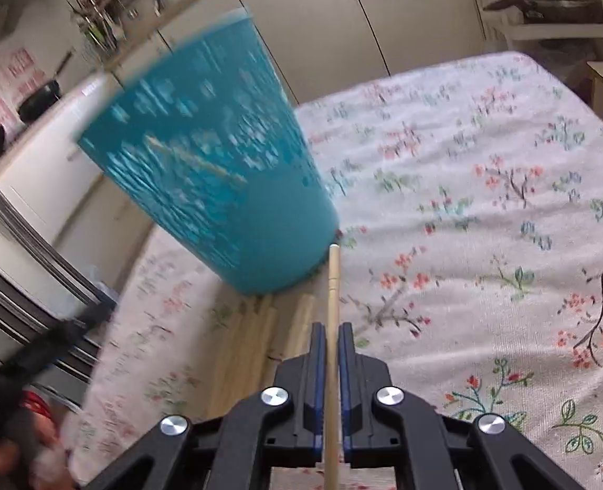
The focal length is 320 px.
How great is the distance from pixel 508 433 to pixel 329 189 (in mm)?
240

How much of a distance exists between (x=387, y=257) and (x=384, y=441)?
14.4cm

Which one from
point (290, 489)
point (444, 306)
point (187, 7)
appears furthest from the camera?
point (187, 7)

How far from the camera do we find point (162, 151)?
14.2 centimetres

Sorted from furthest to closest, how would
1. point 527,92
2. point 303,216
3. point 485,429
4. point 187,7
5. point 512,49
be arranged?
point 187,7, point 512,49, point 527,92, point 303,216, point 485,429

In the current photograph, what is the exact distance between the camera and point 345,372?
3.56 inches

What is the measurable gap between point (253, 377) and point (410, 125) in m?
0.255

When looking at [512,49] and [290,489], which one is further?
[512,49]

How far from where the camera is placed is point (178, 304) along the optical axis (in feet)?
0.879

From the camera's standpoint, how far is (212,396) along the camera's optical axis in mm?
188

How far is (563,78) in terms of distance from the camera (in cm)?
60.4

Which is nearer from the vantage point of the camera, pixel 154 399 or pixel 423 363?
pixel 423 363

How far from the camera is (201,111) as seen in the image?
0.457 feet

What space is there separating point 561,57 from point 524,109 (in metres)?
0.792

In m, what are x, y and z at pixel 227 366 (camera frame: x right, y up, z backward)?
(-0.050, -0.079, -0.199)

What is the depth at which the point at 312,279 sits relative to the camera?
0.708 feet

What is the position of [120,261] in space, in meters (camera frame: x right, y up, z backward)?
(-0.765, -0.061, -1.210)

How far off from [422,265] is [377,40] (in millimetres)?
1020

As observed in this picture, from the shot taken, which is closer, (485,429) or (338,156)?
(485,429)

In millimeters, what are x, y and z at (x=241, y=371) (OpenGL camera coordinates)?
(-39, -79, -191)

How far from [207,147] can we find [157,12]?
5.691ft

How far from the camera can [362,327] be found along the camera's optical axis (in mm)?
174

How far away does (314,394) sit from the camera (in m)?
0.080
